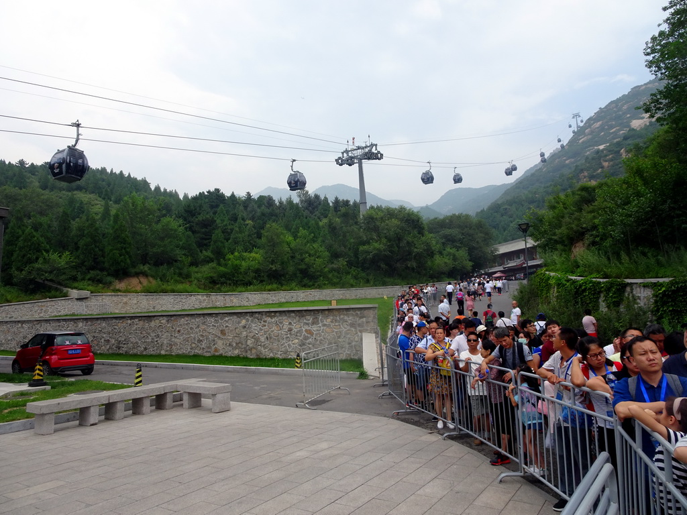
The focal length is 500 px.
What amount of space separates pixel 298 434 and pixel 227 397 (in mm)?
2770

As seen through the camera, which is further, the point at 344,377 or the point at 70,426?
the point at 344,377

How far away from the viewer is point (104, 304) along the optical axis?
4406 centimetres

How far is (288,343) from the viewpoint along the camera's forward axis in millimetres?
19328

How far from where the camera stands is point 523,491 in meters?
5.09

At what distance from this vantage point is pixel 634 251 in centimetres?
1869

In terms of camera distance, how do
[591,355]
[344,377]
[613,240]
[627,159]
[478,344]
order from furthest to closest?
[627,159] → [613,240] → [344,377] → [478,344] → [591,355]

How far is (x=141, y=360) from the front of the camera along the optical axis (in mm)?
21344

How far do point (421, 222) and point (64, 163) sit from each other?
51787mm

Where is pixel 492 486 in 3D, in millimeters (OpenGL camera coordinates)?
(1574, -2427, -5246)

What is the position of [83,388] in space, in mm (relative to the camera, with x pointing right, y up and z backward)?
(-6542, -3300, -12461)

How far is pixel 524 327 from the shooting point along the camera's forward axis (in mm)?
9102

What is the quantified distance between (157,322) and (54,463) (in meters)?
16.6

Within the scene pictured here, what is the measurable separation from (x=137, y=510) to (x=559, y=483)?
4073 mm

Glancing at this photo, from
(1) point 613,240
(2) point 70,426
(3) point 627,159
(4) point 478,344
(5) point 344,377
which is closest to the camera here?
(4) point 478,344

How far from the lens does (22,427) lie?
29.7 feet

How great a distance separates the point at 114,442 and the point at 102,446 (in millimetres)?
224

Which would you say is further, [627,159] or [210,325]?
[627,159]

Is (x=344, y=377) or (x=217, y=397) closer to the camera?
(x=217, y=397)

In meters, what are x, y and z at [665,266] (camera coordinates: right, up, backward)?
(10.28, -0.29, -15.83)

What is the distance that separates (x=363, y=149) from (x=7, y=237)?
4138cm

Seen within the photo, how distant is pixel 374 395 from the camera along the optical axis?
11.4 m

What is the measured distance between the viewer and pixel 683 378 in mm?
3645
